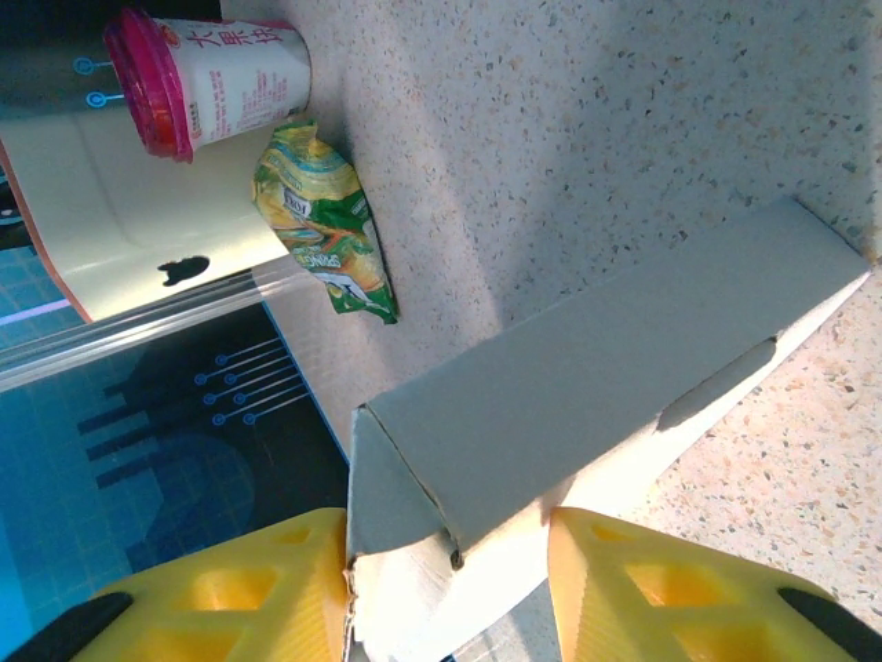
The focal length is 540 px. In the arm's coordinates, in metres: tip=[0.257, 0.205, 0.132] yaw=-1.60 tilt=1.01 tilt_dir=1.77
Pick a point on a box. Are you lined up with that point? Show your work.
Box: at (593, 373)
Going straight down, the gripper lands at: (451, 537)
Gap right in the image ≈ -0.005 m, after correcting for the viewing angle (in raw pixels, the point is right of the landing spot)
Gap up in the image ≈ 0.018 m
Image right, in the arm's axes = (cos(yaw), sin(yaw)) = (cos(-1.60), sin(-1.60)) = (-0.029, -1.000)
Image up, in the arm's axes = (-sin(yaw), cos(yaw)) = (1.000, -0.029)
Move = gap right × image right + gap up × image up = -0.005 × (-0.029, -1.000) + 0.018 × (1.000, -0.029) = (0.018, 0.004) m
New position = tip + move = (0.257, 0.205) + (0.018, 0.004) = (0.275, 0.209) m
Length of the move = √(0.018² + 0.004²) = 0.018 m
Lined up (within 0.02 m)? 0.018 < 0.02, so yes
